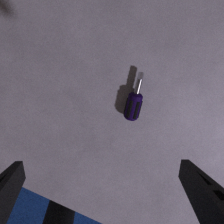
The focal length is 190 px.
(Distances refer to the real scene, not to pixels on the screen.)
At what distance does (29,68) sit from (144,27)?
0.178 m

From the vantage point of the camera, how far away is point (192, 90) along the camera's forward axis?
30.9cm

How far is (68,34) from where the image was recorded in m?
0.269

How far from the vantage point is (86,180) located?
0.357 metres

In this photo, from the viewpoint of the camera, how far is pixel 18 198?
1.337m

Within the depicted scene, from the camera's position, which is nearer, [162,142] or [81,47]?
[81,47]

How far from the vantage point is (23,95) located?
0.295 meters

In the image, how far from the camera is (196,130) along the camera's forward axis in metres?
0.334

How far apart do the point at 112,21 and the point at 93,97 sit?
115 millimetres

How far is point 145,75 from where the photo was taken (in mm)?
296

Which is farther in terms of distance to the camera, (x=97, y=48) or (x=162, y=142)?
(x=162, y=142)

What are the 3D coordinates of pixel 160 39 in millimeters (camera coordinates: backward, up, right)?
(-279, 105, 68)

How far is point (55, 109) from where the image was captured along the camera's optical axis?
12.06 inches

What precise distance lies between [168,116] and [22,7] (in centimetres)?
26.9

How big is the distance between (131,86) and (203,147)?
6.64 inches

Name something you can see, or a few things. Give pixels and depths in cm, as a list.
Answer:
- screwdriver [134, 101]: 28.6 cm

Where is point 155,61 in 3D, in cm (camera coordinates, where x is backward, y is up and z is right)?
(-29.0, 7.4, 6.4)
